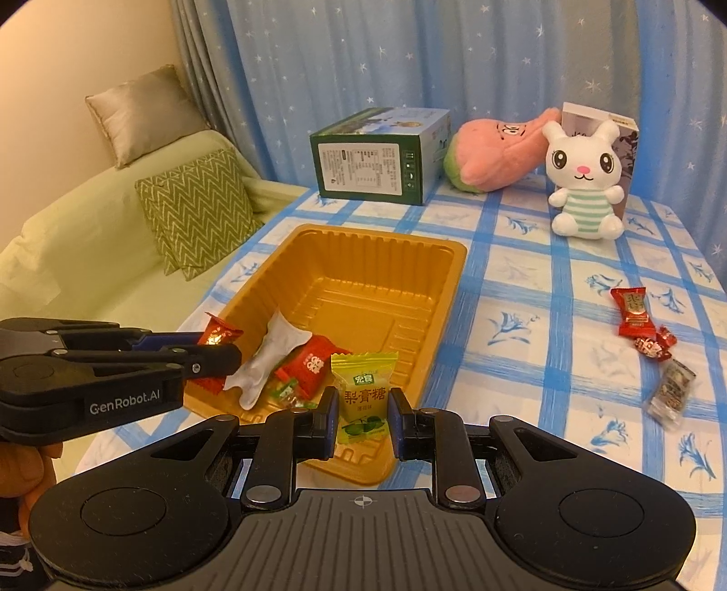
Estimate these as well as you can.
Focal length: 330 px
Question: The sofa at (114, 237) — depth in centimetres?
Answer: Its depth is about 97.8 centimetres.

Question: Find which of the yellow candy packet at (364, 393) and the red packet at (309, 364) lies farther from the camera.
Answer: Probably the red packet.

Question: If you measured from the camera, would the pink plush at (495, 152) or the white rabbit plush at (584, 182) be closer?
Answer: It's the white rabbit plush.

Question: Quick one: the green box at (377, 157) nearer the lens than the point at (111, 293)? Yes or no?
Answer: yes

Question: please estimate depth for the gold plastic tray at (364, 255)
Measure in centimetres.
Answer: Roughly 40.7 centimetres from the viewpoint.

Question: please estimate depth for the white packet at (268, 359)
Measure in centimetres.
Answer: 33.5 centimetres or so.

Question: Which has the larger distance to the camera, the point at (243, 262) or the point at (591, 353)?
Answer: That would be the point at (243, 262).

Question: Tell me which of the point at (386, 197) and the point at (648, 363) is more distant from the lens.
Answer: The point at (386, 197) is more distant.

